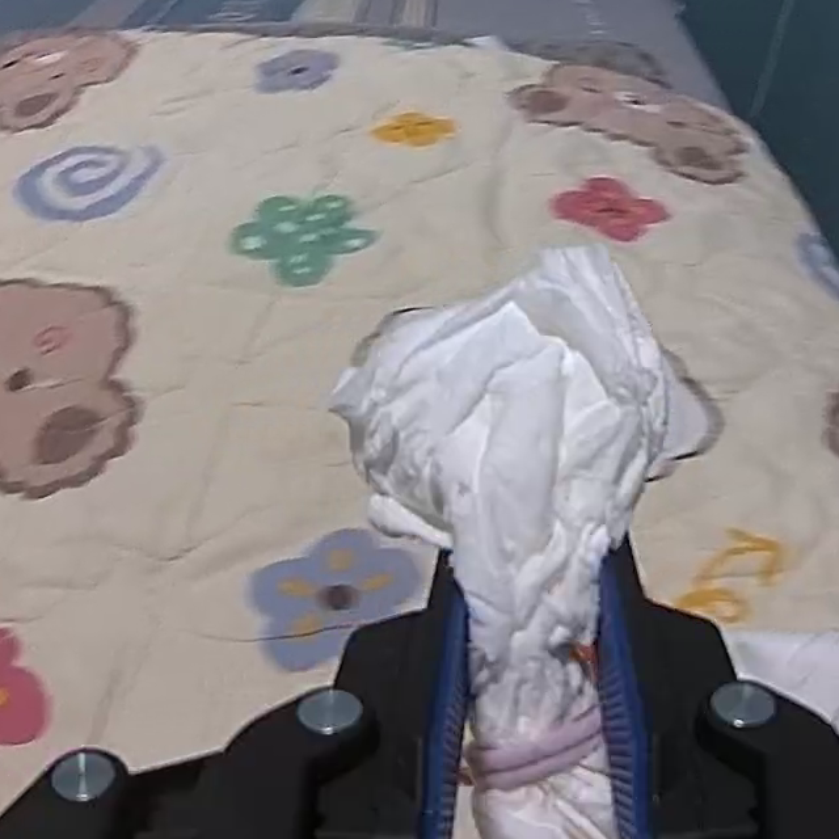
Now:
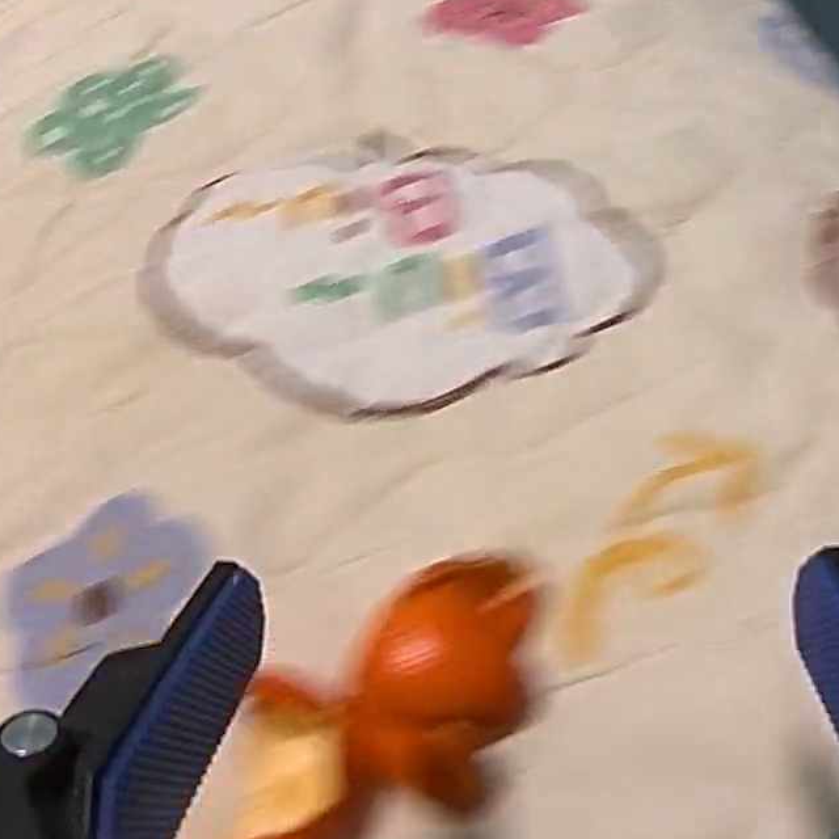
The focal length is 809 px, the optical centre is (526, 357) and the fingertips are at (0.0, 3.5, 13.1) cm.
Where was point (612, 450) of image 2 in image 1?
[692, 535]
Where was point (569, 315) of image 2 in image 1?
[663, 446]
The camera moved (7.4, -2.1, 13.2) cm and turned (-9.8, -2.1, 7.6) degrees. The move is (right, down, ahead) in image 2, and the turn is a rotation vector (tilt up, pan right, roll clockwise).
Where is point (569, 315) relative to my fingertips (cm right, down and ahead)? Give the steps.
Same point in image 1: (663, 446)
Lens distortion: small
Without the rotation = (663, 446) rotated by (9.8, 2.1, -7.6) degrees = (695, 287)
Shift in x = 695 − 569 = 126 px
Pixels from centre = 695 − 526 = 169 px
Depth = (focal length × move right − pixels from centre × move ahead) ÷ shift = (809 × 7.4 − 169 × 13.2) ÷ 126 = (5986.6 − 2230.8) ÷ 126 = 3755.8 ÷ 126 = 29.8 cm
Right of the camera = (x − centre x) × depth ÷ focal length = (569 − 526) × 29.8 ÷ 809 = 1.6 cm
Down from the camera = (y − centre y) × depth ÷ focal length = (315 − 357) × 29.8 ÷ 809 = -1.5 cm
Offset = (right, down, depth) − fingertips = (1.6, -1.5, 29.8) − (0.0, 3.5, 13.1) = (1.6, -5.0, 16.7) cm
Between the fingers? no
